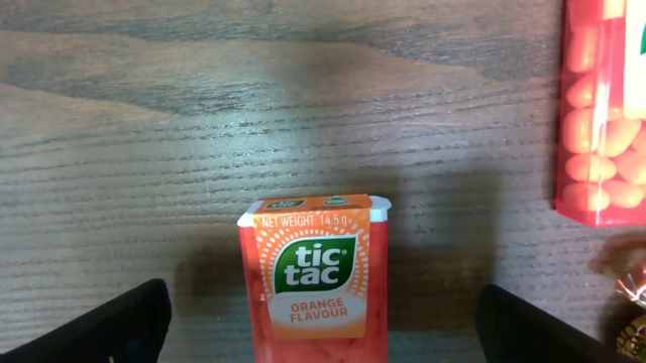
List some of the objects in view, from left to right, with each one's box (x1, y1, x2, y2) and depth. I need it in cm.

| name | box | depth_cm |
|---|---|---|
| orange tic tac box | [238, 195, 391, 363] | 8.4 |
| orange tic tac box | [556, 0, 646, 226] | 8.1 |

